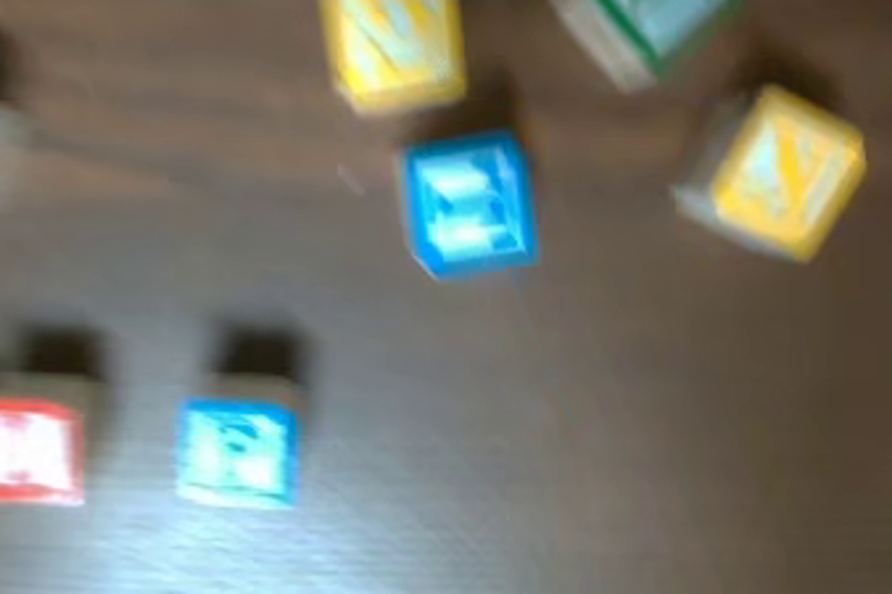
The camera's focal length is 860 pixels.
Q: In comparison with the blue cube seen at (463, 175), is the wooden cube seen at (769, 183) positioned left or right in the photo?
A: Right
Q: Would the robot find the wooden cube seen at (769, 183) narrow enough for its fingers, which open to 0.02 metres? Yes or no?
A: No
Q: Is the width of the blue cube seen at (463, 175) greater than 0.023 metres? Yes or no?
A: Yes
